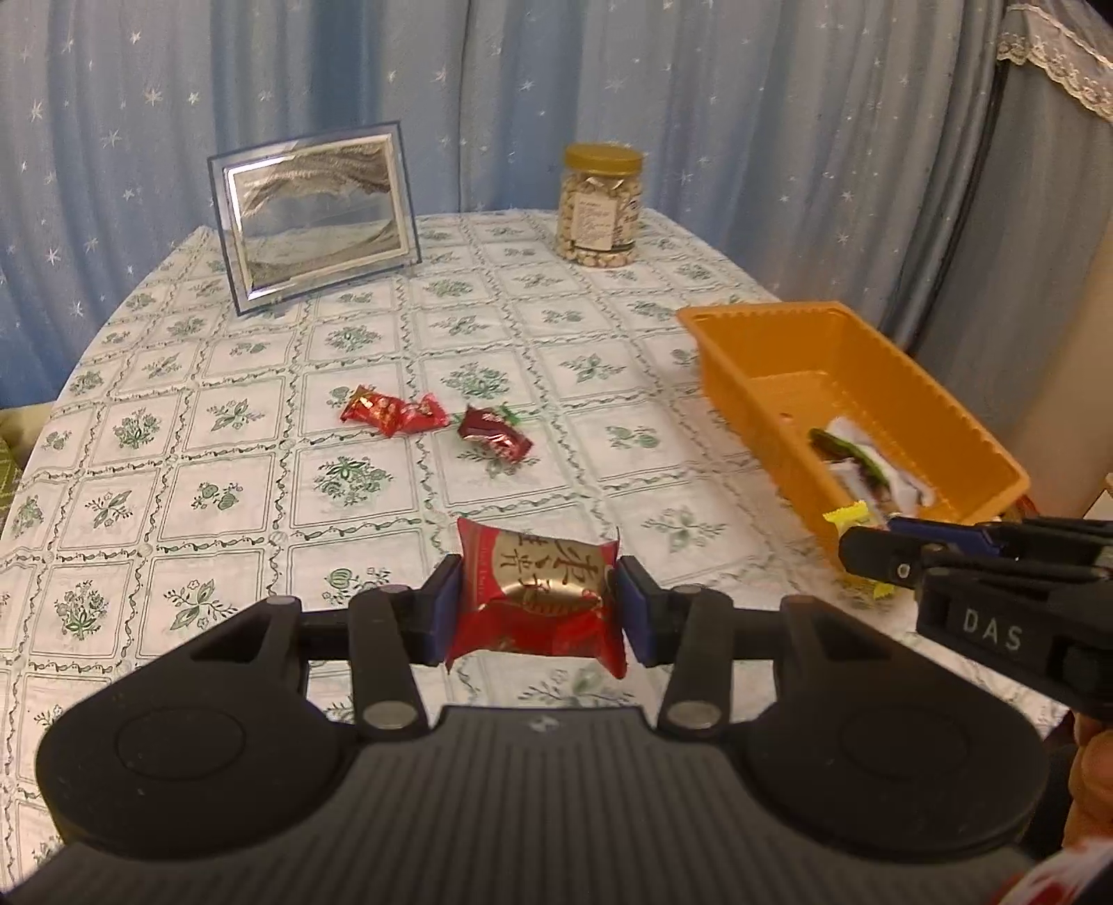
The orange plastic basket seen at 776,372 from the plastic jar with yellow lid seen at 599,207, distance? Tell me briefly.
27.5 centimetres
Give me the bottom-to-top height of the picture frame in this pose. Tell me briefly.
I'd say 15.7 centimetres.
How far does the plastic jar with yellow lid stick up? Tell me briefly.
It's 13.2 centimetres tall.
